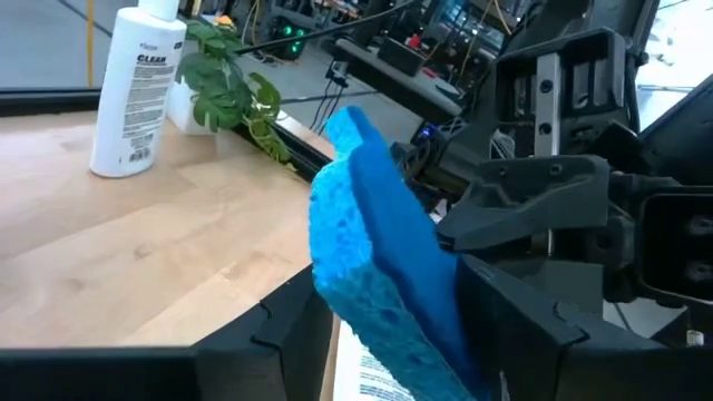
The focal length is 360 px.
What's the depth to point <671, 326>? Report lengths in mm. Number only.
441
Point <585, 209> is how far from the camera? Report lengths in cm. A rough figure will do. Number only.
14
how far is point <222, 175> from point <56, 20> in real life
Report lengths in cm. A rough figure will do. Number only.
320
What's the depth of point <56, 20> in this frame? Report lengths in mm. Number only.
2568
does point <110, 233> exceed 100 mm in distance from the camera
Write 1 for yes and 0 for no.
1
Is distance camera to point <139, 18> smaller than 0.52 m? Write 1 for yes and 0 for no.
1
